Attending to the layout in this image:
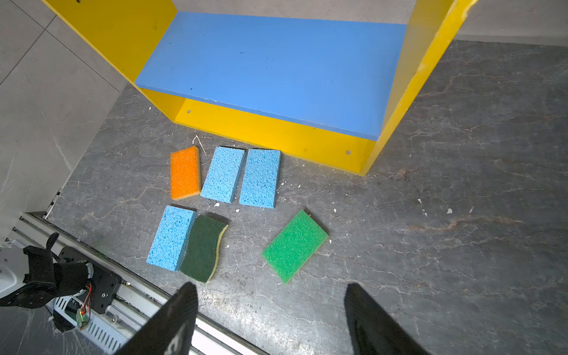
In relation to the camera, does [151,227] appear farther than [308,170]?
Yes

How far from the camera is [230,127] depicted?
0.498 meters

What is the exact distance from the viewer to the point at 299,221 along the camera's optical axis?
0.380m

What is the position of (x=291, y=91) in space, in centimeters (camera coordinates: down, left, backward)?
(-13.4, -3.3, -33.0)

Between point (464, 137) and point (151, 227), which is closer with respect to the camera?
point (464, 137)

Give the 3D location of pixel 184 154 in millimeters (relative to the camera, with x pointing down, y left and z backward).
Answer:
(-54, 215, -490)

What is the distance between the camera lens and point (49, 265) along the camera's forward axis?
0.369 meters

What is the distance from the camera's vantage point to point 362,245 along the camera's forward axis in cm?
36.4

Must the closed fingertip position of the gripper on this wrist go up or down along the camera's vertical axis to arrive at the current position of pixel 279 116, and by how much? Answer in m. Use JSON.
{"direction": "up", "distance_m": 0.144}

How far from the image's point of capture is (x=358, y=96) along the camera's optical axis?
30.0cm

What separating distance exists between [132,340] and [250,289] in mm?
353

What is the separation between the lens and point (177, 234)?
432 millimetres

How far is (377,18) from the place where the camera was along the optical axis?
0.503 m

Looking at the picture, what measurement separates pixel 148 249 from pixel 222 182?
22.0 cm

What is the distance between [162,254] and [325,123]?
409 millimetres

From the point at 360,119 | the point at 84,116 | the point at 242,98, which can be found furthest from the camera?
the point at 84,116

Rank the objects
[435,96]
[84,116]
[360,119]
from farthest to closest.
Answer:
[84,116]
[435,96]
[360,119]

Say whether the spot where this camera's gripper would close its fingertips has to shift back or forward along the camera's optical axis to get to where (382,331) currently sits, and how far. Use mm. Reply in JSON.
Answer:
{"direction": "back", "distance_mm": 30}

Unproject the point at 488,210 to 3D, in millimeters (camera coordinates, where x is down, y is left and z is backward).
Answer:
(53, -373, -341)

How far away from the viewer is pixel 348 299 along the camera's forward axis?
91 millimetres

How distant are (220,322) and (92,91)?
76.9 centimetres

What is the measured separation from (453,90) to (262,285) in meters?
0.543

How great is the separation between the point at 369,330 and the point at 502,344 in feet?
1.335

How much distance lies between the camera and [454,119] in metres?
0.400

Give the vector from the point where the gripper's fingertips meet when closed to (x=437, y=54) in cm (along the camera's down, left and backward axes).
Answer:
(-14.0, -12.9, -5.9)

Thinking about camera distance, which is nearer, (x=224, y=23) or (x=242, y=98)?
(x=242, y=98)

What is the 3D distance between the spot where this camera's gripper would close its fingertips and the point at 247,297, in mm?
328
